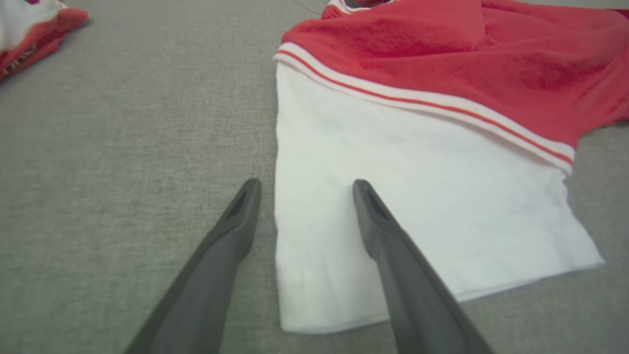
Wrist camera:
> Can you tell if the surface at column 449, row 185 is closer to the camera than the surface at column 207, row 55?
Yes.
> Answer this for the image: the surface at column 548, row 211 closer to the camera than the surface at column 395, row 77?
Yes.
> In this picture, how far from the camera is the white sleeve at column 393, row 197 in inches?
4.3
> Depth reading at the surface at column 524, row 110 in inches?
5.2
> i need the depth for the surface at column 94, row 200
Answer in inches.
4.0
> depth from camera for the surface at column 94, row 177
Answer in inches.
4.2
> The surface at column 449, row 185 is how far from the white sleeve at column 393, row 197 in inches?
1.1
